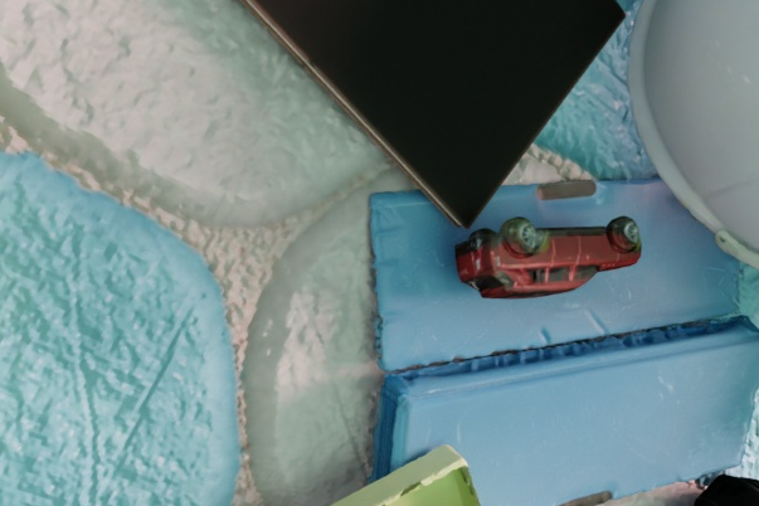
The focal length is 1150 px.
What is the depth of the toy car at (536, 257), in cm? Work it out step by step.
Edge pixels: (455, 261), (641, 251)
Real size ≈ 8.7 cm
Size in the image = √((641 - 455)² + (261 - 251)²) = 186 px
Distance from the camera = focal length × real size / size in the image = 1150 × 8.7 / 186 = 53.8 cm
